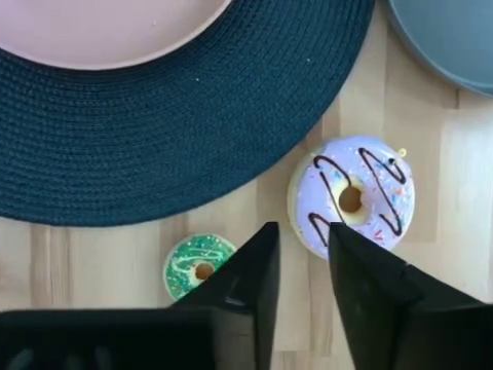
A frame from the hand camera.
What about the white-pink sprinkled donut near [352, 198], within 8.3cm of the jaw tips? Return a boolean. false
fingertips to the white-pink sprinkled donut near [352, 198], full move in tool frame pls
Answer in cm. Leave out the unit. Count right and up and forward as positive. 3.7, -2.9, 10.2
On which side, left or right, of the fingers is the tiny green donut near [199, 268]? left
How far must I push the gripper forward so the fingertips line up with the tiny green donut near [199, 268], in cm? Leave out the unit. 8.0
